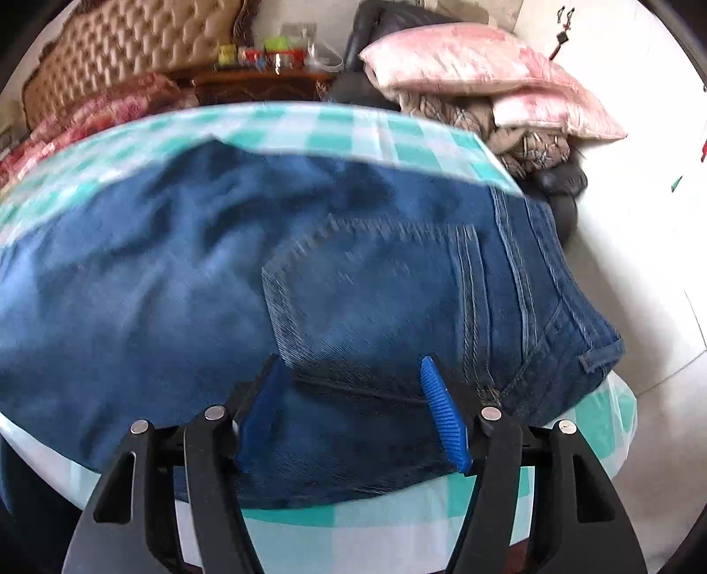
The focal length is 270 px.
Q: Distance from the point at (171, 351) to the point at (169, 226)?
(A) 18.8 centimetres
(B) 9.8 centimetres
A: B
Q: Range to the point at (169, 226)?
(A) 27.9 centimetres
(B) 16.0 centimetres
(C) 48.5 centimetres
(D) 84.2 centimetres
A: B
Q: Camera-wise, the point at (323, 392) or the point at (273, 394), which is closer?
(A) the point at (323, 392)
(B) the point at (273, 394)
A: B
